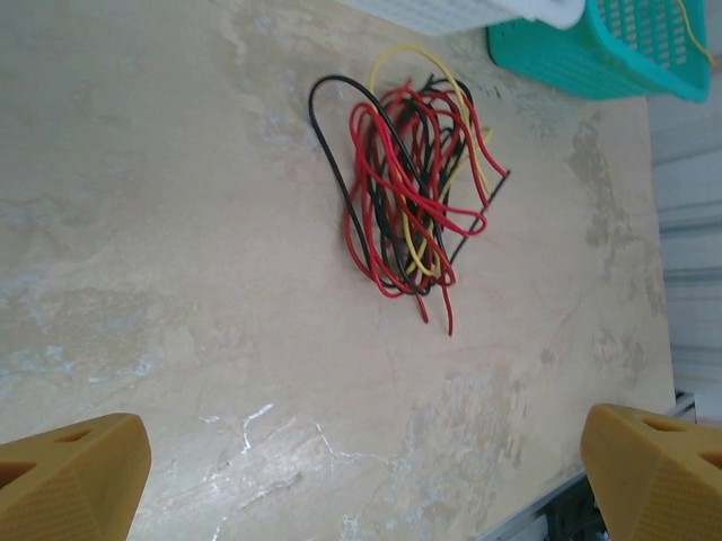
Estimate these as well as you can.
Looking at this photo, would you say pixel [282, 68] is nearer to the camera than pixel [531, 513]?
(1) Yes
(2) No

1

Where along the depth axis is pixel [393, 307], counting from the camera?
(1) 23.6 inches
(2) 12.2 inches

2

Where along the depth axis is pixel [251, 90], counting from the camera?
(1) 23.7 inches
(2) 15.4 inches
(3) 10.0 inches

3

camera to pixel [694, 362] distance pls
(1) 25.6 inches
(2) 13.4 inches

1

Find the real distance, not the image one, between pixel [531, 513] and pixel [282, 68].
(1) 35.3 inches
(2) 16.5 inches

2

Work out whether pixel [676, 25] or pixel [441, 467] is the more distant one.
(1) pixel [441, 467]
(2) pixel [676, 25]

2

